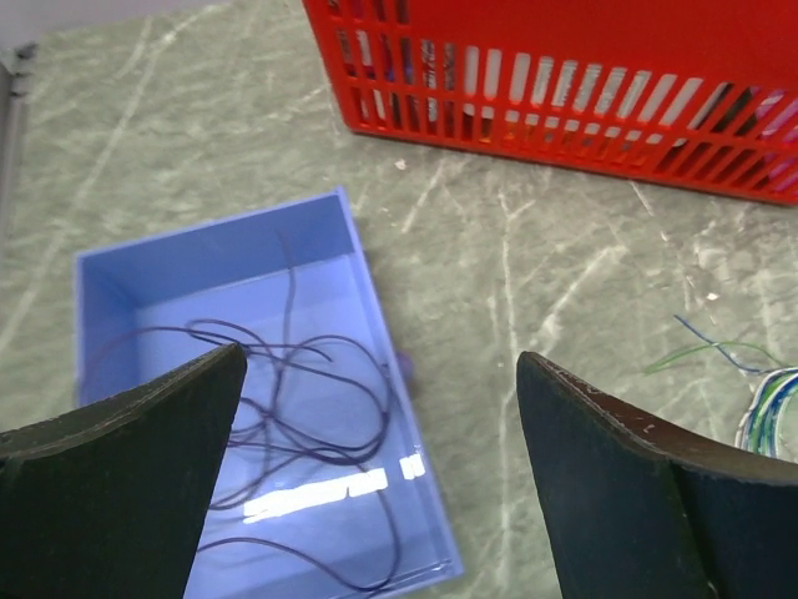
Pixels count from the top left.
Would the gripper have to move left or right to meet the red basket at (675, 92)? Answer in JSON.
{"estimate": "right"}
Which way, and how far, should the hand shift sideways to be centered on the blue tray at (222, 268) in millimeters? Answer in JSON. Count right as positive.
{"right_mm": -118}
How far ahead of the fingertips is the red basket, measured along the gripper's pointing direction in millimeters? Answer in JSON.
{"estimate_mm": 216}
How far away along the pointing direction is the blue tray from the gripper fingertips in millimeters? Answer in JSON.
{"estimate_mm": 152}
